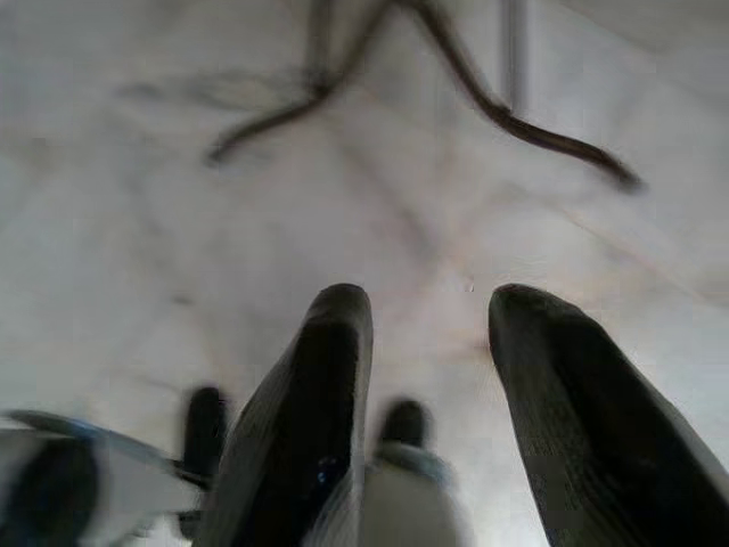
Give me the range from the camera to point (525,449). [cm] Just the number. 8.4
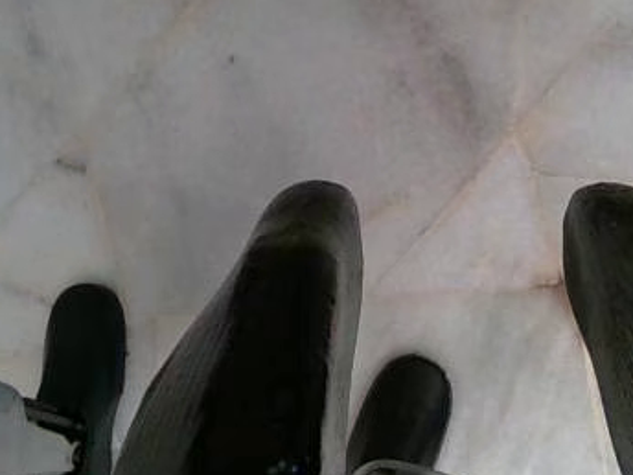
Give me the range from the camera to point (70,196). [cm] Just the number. 70.5
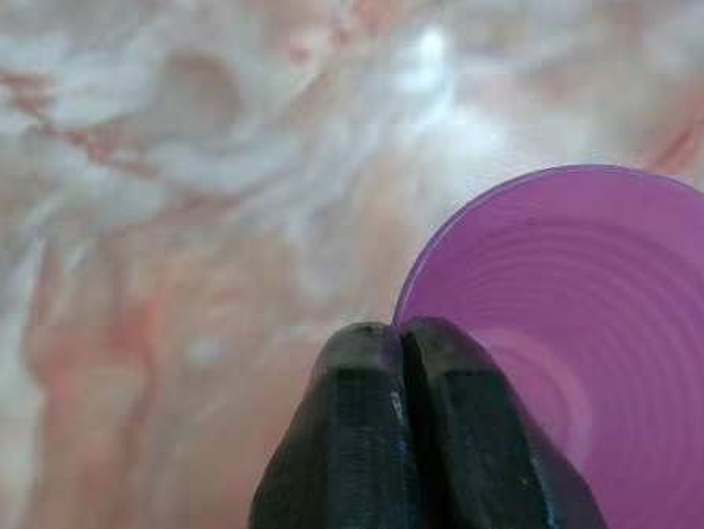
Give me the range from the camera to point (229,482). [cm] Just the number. 20.1
